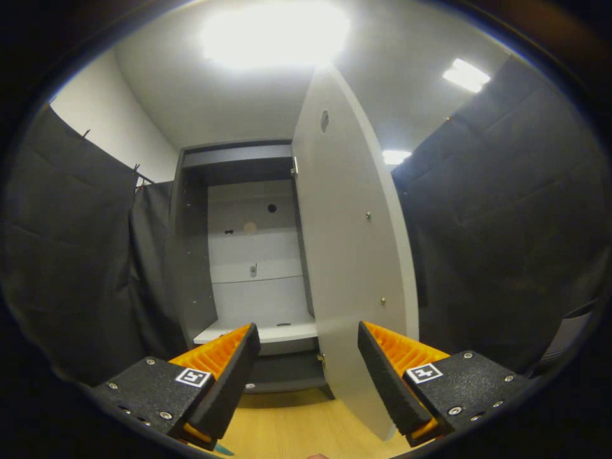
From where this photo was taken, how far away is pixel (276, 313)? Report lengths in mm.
247 mm.
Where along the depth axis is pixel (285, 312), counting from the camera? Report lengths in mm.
249 mm.
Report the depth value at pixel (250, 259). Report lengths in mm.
263 mm.
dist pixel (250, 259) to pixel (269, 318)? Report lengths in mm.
91 mm.
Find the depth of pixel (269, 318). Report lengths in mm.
242 mm.
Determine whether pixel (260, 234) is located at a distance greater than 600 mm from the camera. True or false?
False.
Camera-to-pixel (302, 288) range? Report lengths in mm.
262 mm.
